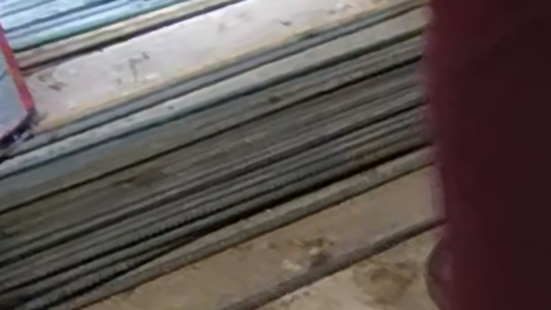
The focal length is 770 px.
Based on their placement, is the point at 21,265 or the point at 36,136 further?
the point at 36,136

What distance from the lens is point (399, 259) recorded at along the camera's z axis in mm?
707

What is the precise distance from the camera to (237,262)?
2.374 feet

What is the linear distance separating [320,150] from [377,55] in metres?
0.17

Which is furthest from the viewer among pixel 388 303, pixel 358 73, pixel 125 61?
pixel 125 61

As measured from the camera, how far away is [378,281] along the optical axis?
69.7 centimetres

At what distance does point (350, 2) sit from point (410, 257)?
0.47 metres

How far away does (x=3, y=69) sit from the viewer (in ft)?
2.80

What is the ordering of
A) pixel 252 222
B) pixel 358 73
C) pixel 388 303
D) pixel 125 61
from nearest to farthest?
pixel 388 303, pixel 252 222, pixel 358 73, pixel 125 61

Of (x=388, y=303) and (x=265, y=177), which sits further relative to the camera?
(x=265, y=177)

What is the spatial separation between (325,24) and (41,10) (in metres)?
0.39

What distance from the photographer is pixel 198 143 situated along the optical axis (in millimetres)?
829

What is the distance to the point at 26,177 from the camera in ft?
2.73

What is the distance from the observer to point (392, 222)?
0.74m

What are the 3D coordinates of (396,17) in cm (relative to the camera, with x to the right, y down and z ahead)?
(15.7, -17.8, 97.8)

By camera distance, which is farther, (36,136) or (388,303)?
(36,136)

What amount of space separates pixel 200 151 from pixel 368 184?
179mm

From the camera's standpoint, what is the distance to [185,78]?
0.97 metres

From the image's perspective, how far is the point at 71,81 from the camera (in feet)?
3.27

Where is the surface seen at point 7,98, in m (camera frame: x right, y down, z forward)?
(-0.291, -0.063, 0.864)

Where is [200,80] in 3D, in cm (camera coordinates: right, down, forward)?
(-9.2, -9.4, 96.6)

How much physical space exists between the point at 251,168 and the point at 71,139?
22.6 cm

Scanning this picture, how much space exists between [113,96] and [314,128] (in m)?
0.28
